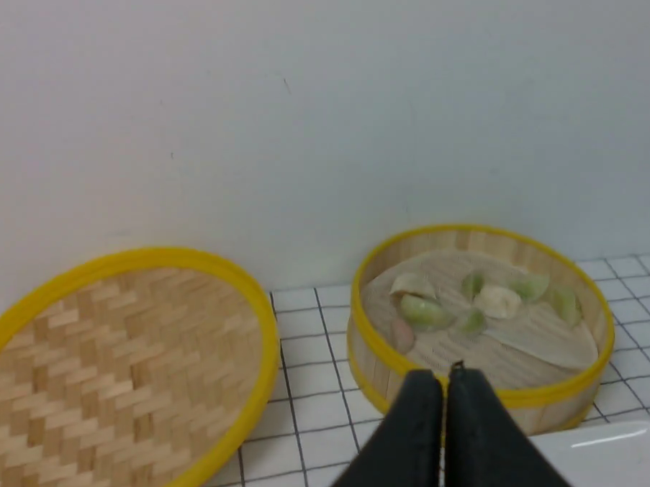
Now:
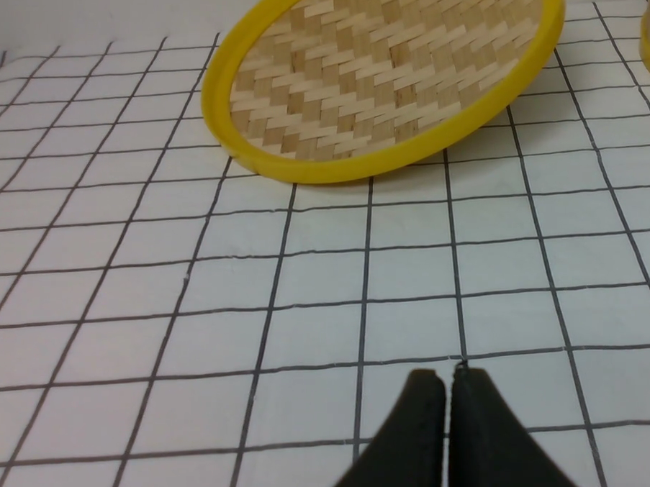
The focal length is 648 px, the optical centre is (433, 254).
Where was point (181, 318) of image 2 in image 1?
out of view
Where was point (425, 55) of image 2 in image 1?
[163, 377]
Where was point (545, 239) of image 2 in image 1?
out of view
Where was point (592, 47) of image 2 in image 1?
[310, 345]
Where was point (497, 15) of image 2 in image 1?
[226, 350]
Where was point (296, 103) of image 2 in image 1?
[37, 431]
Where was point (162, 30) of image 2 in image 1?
out of view
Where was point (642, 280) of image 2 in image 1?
out of view
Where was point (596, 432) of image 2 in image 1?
out of view
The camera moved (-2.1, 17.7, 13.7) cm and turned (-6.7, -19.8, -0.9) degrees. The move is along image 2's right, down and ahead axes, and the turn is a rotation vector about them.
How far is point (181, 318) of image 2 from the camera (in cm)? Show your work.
In image 1: out of view, so can't triangulate
Depth ≈ 32.4 cm
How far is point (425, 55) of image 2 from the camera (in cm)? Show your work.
In image 1: (163, 377)
Lens distortion: small
With the camera's turn undone = (163, 377) rotated by (6.7, 19.8, 0.9) degrees = (402, 291)
Parallax in y = 291 - 55 = 236 px
Pixels from centre = 291 - 254 = 37 px
Depth = (focal length * move down - pixels from centre * move ahead) / parallax = (648 * 17.7 - 37 * 13.7) / 236 = (11469.6 - 506.9) / 236 = 10962.7 / 236 = 46.5 cm
